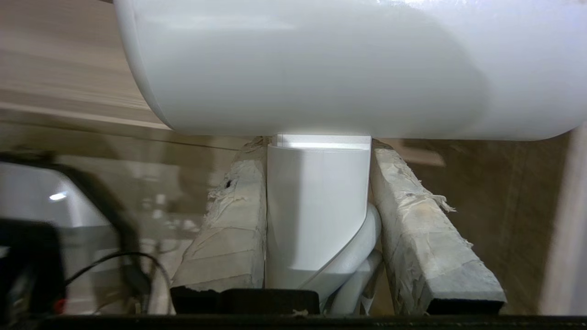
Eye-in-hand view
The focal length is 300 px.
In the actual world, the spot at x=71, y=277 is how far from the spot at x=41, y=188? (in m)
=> 0.168 meters.
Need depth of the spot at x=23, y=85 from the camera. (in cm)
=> 45.7 centimeters.
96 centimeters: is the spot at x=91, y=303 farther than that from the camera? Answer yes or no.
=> No.
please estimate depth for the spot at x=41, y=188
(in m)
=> 0.505 meters.
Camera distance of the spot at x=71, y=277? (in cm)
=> 53.0 centimeters.
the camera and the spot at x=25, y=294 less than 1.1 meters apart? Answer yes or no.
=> Yes.
